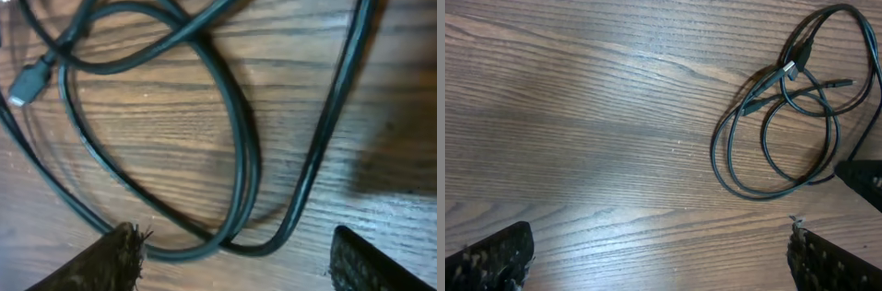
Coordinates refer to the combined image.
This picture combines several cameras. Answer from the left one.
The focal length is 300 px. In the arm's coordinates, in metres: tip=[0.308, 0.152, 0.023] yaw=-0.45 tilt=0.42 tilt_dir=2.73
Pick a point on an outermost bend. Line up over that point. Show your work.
Outermost bend: pixel (256, 248)
Going straight down, the gripper lands at: (273, 183)
Offset right in the picture ~ -0.006 m
Offset up in the picture ~ -0.036 m
Picture right, in the arm's axes = (cos(yaw), sin(yaw)) = (cos(-0.45), sin(-0.45)) = (0.900, -0.435)
Picture up, in the arm's axes = (-sin(yaw), cos(yaw)) = (0.435, 0.900)
Move = offset right * picture right + offset up * picture up = -0.006 * (0.900, -0.435) + (-0.036) * (0.435, 0.900) = (-0.021, -0.030) m
New position = tip + move = (0.308, 0.152) + (-0.021, -0.030) = (0.287, 0.122) m
Length of the move = sqrt((-0.021)**2 + (-0.030)**2) = 0.037 m
Already lined up (within 0.02 m)? 0.037 >= 0.02, so no
